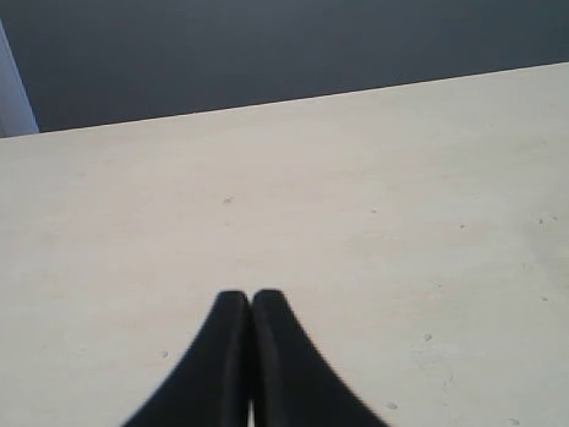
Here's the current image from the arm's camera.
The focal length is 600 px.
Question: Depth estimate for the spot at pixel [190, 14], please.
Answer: ~93.4 centimeters

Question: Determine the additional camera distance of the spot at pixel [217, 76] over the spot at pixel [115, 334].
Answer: ~59.1 centimeters

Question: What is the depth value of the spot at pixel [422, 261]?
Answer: ~44.1 centimeters

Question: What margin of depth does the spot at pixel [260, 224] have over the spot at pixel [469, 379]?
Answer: ~14.8 centimeters

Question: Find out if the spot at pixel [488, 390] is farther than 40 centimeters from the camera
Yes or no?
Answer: no

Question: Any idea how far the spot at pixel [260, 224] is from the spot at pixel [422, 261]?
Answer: ~13.4 centimeters

